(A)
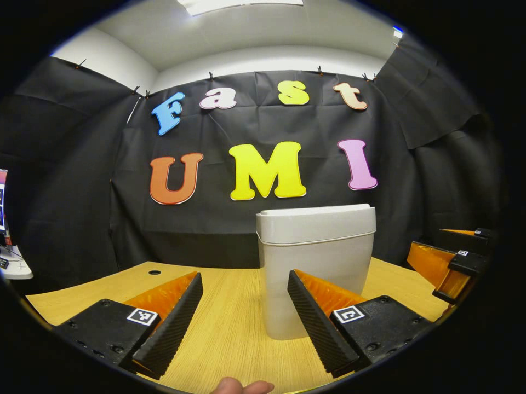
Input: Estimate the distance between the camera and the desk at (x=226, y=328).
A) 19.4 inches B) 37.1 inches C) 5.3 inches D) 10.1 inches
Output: D
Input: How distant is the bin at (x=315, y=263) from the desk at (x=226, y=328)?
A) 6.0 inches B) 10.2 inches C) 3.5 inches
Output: B
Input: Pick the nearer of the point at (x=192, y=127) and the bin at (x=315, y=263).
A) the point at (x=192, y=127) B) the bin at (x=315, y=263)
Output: B
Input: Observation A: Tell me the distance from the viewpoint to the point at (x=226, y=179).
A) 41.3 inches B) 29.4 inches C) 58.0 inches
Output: B
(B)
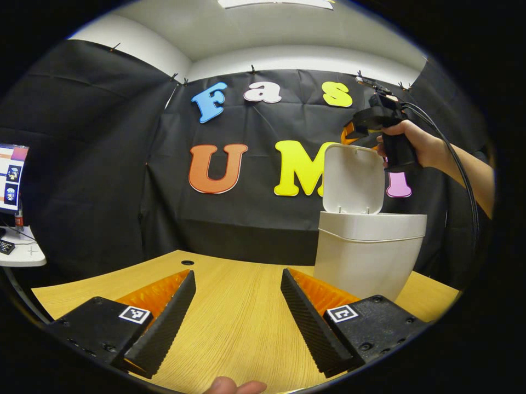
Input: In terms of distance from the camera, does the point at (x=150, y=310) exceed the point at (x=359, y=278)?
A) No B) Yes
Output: A
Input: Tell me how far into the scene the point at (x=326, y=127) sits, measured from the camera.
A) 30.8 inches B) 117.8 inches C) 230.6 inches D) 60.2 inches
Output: A
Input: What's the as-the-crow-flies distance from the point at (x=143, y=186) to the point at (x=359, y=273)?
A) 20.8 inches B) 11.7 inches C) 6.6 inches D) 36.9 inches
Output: D
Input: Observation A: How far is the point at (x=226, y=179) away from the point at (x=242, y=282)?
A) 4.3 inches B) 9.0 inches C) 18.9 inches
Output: C
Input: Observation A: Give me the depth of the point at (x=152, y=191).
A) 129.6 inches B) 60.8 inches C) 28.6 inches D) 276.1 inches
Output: C
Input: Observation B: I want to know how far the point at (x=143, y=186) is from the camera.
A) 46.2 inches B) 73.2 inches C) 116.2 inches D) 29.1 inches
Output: D
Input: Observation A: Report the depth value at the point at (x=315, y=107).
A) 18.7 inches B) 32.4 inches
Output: B
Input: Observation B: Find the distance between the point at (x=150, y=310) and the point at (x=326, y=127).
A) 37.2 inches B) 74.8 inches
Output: A
